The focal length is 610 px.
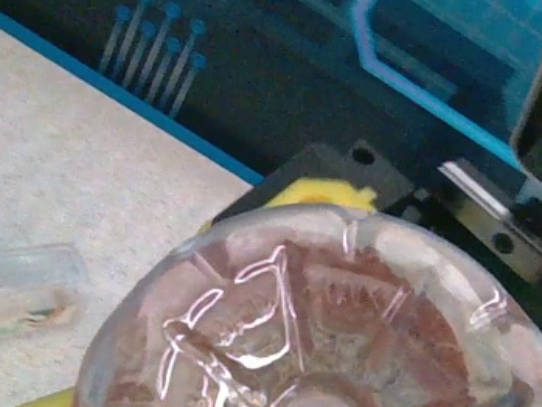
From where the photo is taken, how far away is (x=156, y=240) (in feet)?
2.12

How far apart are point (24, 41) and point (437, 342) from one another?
2.720 feet

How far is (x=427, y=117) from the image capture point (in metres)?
0.71

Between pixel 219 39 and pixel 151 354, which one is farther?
pixel 219 39

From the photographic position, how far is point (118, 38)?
0.78 metres

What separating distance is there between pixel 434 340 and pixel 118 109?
0.74m

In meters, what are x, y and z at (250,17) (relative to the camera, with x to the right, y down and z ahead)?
(-0.023, -0.219, 0.714)

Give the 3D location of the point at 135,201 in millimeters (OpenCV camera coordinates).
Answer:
(-147, -3, 672)

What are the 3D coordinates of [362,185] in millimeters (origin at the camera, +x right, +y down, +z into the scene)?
(23, -4, 150)

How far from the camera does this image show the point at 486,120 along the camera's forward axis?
2.280 ft

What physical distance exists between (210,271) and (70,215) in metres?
0.58

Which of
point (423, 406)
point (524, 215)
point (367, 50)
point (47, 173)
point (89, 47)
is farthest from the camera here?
point (89, 47)

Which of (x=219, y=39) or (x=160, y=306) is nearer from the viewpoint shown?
(x=160, y=306)

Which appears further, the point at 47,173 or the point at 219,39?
the point at 219,39

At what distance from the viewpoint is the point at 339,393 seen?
0.07 metres

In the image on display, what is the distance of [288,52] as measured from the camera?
723mm

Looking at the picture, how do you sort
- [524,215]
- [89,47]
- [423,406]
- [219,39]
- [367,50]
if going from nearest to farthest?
[423,406] < [524,215] < [367,50] < [219,39] < [89,47]

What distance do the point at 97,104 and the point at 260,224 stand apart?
28.56 inches

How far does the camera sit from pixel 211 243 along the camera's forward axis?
0.240 feet

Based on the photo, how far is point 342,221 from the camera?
0.08 meters

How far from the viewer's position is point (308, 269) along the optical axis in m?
0.07

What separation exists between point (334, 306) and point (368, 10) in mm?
647

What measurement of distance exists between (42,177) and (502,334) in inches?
24.60
